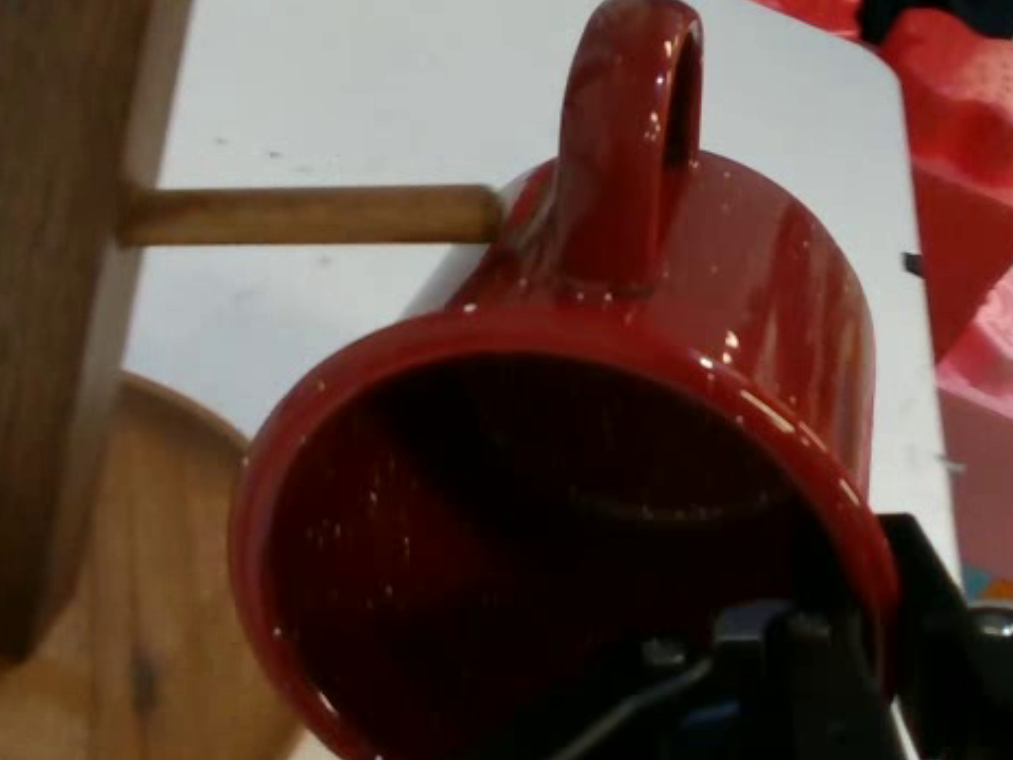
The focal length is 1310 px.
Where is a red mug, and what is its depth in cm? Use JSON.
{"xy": [602, 445], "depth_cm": 22.9}
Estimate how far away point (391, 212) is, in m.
0.204
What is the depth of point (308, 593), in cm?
18.5
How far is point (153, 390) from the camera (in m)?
0.350
